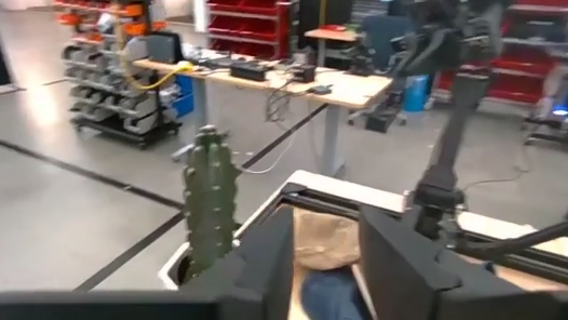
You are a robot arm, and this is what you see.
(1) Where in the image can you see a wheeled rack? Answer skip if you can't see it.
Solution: 121,74
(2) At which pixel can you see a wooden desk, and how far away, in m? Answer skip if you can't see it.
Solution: 271,79, 2.39 meters
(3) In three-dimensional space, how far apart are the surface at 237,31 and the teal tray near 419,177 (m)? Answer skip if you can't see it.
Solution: skip
